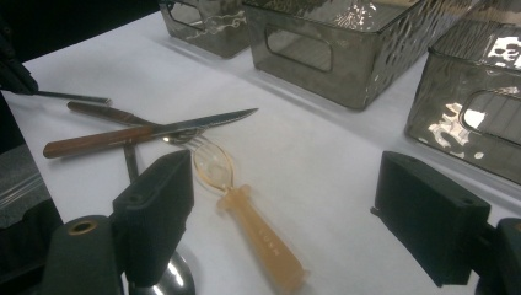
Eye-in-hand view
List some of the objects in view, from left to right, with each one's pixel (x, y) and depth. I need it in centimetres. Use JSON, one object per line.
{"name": "gray translucent plastic bin", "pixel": [22, 187], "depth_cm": 111.2}
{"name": "metal spoon", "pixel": [214, 167], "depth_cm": 22.8}
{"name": "gray translucent plastic bin", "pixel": [219, 27], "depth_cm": 32.6}
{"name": "beige plastic handled tool", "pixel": [283, 267], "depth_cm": 15.4}
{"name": "gray translucent plastic bin", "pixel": [347, 53], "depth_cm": 22.0}
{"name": "gray translucent plastic bin", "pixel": [467, 105], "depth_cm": 17.2}

